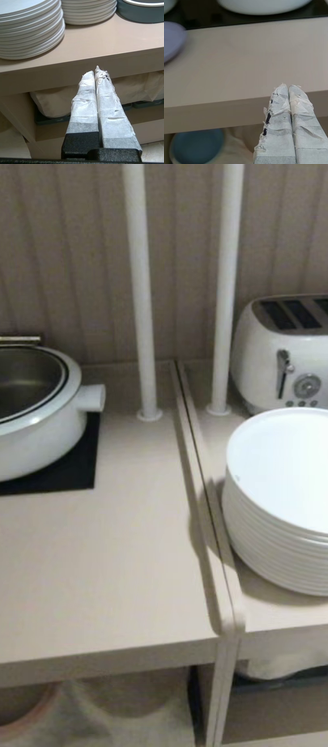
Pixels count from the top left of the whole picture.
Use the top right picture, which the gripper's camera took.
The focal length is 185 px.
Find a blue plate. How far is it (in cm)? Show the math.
Location: (196, 146)
Edges: (171, 151), (222, 145)
Apparent size = sqrt((222 - 171)**2 + (151 - 145)**2) = 51 px
Physical size ~ 19.6 cm
Distance = focal length * physical size / apparent size = 185 * 19.6 / 51 = 71.1 cm
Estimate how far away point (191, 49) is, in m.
0.432
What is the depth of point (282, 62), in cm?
39.0
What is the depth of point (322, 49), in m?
0.413
